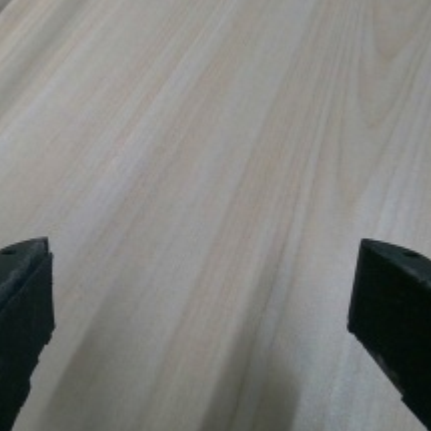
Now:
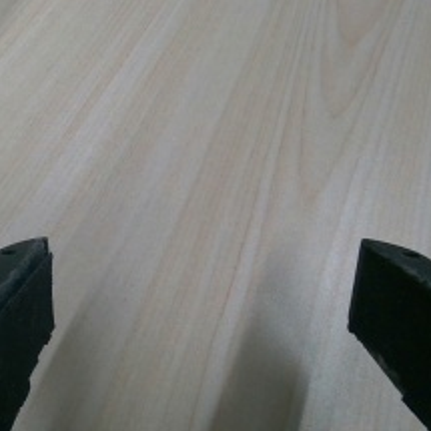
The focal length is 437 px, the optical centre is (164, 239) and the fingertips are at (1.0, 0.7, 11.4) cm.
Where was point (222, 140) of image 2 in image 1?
[264, 147]
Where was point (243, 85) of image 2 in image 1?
[284, 96]
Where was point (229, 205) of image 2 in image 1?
[271, 207]
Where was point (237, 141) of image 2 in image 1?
[278, 148]
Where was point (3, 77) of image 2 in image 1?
[60, 85]
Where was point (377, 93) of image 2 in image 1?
[414, 105]
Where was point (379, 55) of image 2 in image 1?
[416, 69]
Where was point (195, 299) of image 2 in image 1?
[239, 294]
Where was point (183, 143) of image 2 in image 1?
[227, 149]
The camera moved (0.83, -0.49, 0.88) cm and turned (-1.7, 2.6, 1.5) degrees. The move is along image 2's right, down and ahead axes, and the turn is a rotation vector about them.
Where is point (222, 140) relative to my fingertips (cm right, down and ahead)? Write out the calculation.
Same point in image 1: (264, 147)
Lens distortion: small
Without the rotation = (264, 147) rotated by (1.7, -2.6, -1.5) degrees = (241, 132)
Disparity in x = 241 - 222 = 19 px
Pixels from centre = 241 - 164 = 77 px
Depth = (focal length * move right - pixels from centre * move ahead) / disparity = (437 * 0.83 - 77 * 0.88) / 19 = (362.71 - 67.76) / 19 = 294.95 / 19 = 15.5 cm
Right of the camera = (x - centre x) * depth / focal length = (222 - 164) * 15.5 / 437 = 2.1 cm
Down from the camera = (y - centre y) * depth / focal length = (140 - 239) * 15.5 / 437 = -3.5 cm
Offset = (right, down, depth) - fingertips = (2.1, -3.5, 15.5) - (1.0, 0.7, 11.4) = (1.1, -4.2, 4.1) cm
Would the fingertips close on that exact spot? no
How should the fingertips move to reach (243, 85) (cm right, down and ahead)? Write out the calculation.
Same point in image 1: (284, 96)
Lens distortion: small
Without the rotation = (284, 96) rotated by (1.7, -2.6, -1.5) degrees = (260, 80)
Disparity in x = 260 - 243 = 17 px
Pixels from centre = 260 - 164 = 96 px
Depth = (focal length * move right - pixels from centre * move ahead) / disparity = (437 * 0.83 - 96 * 0.88) / 17 = (362.71 - 84.48) / 17 = 278.23 / 17 = 16.4 cm
Right of the camera = (x - centre x) * depth / focal length = (243 - 164) * 16.4 / 437 = 3.0 cm
Down from the camera = (y - centre y) * depth / focal length = (85 - 239) * 16.4 / 437 = -5.8 cm
Offset = (right, down, depth) - fingertips = (3.0, -5.8, 16.4) - (1.0, 0.7, 11.4) = (2.0, -6.5, 5.0) cm
Would the fingertips close on that exact spot? no
